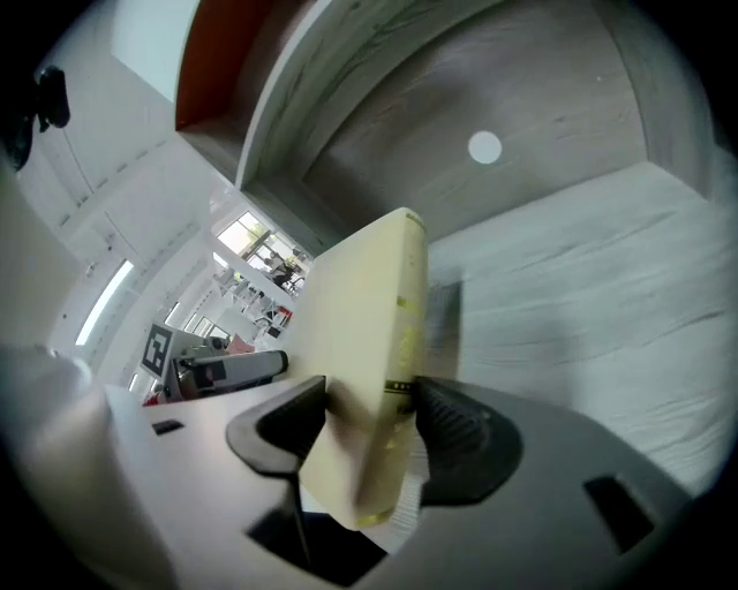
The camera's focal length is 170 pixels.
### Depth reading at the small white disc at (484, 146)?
Approximately 7.1 inches.

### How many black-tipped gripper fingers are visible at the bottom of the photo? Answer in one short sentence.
There are two black-tipped gripper fingers.

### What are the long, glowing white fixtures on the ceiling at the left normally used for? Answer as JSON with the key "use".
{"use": "lighting a room"}

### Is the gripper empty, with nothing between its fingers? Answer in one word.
No

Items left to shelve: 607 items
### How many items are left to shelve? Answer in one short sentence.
There are 607 items left to shelve.

